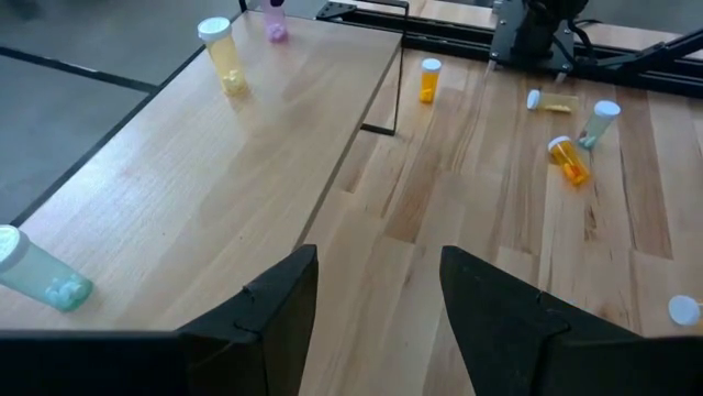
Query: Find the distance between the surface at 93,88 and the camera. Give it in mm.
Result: I'd estimate 1961 mm.
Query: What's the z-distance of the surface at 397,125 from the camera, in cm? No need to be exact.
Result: Close to 51 cm.
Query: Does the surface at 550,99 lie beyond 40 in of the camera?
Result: no
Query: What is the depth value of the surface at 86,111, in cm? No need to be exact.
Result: Looks like 185 cm.
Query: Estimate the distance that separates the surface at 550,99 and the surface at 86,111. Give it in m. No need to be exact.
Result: Somewhere around 2.18 m.
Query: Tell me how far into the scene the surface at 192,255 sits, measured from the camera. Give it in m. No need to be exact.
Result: 0.23 m or so.
